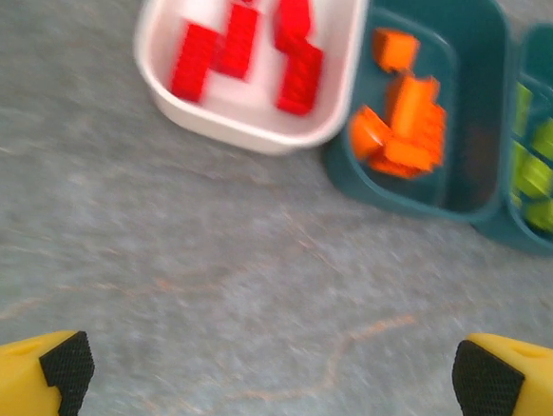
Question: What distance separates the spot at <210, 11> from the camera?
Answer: Estimated at 34.9 centimetres.

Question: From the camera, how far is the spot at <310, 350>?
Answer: The depth is 32.4 centimetres.

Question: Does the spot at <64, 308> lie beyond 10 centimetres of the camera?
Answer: Yes

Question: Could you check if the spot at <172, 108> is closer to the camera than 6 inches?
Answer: No

